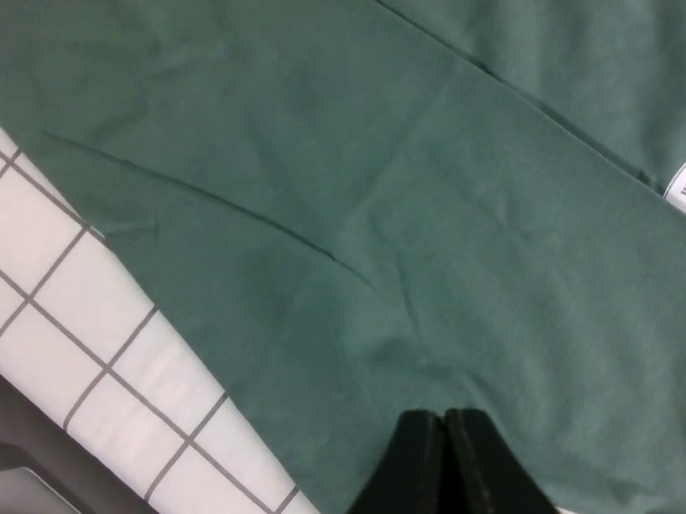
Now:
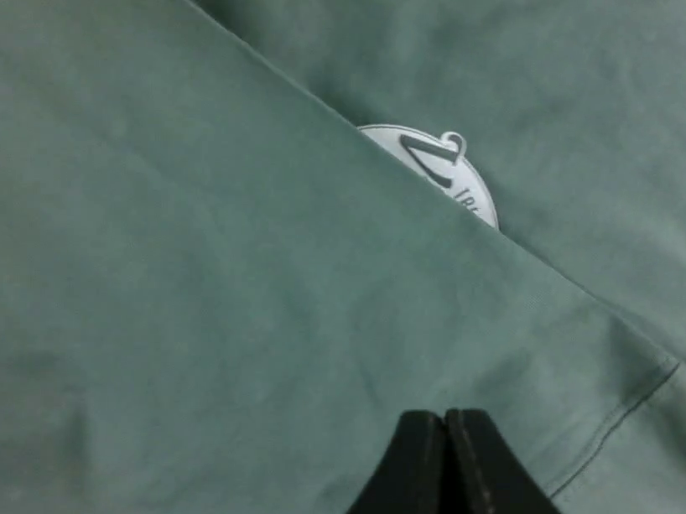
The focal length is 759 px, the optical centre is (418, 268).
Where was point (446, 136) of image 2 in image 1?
out of view
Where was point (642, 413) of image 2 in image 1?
out of view
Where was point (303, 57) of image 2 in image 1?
out of view
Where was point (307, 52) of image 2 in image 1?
out of view
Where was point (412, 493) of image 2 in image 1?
on the gripper
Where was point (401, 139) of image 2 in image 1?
out of view
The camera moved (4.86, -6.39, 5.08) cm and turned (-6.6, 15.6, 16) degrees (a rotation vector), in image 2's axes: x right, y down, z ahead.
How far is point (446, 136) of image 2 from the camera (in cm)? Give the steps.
In image 1: out of view, so can't triangulate
Depth by eye: about 26.4 cm
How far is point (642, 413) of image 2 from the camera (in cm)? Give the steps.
In image 1: out of view, so can't triangulate
Depth by eye: about 26.8 cm
